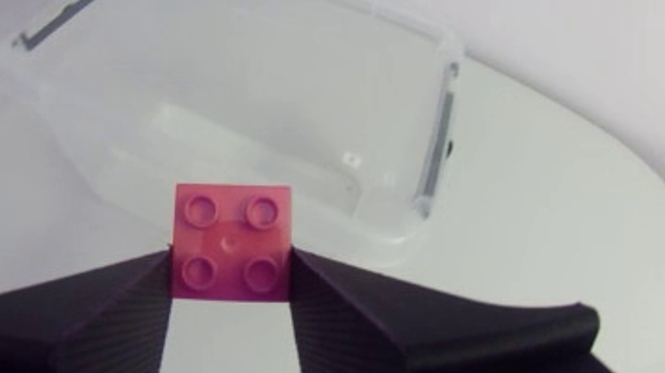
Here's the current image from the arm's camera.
camera to the spot at column 589, row 21 distance pls
Around 455 mm.

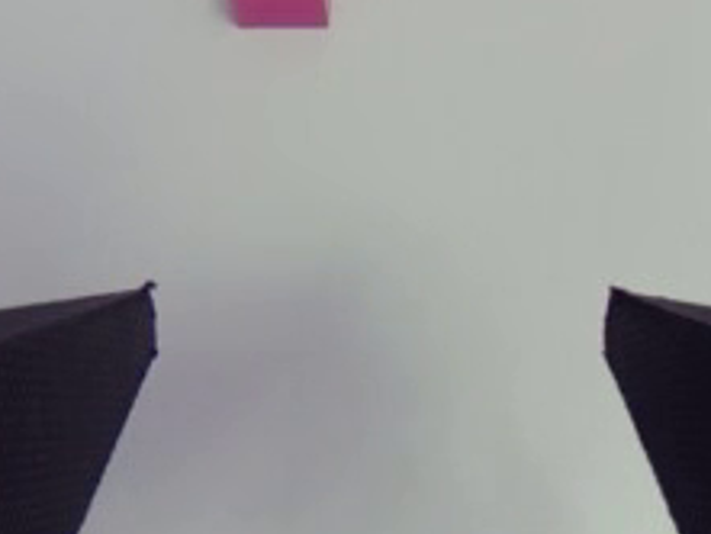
camera to the spot at column 1, row 262 distance pls
Around 220 mm.

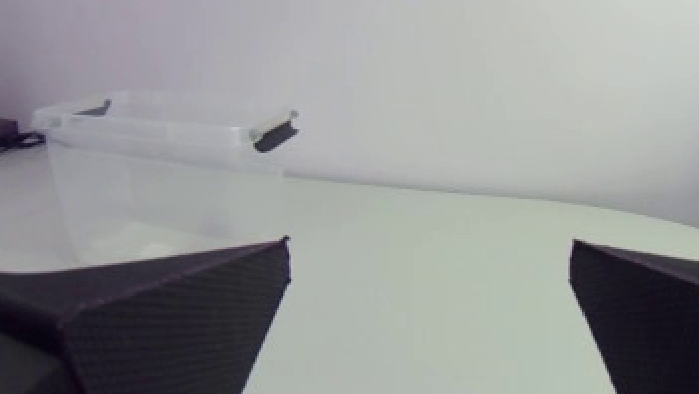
camera to the spot at column 330, row 49 distance pls
Around 761 mm.

